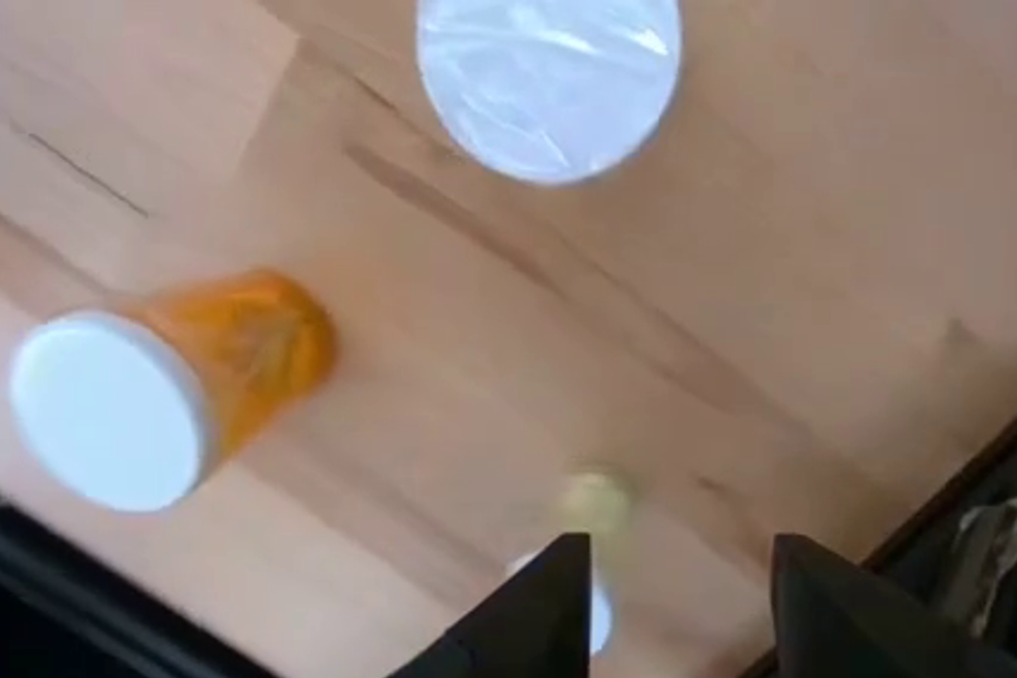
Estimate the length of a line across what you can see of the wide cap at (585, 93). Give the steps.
True span ~ 4.2 cm
Endpoints: (426, 93), (674, 93)
Span in pixels = 674 - 426 = 248 px
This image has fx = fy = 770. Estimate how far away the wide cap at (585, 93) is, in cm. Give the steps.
Distance from the camera = focal length * true span / span in pixels = 770 * 4.2 / 248 = 13.0 cm
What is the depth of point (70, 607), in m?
0.263
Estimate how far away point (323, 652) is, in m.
0.263
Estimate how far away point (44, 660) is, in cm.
27.6
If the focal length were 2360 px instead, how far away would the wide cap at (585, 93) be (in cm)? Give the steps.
Distance from the camera = focal length * true span / span in pixels = 2360 * 4.2 / 248 = 40.0 cm
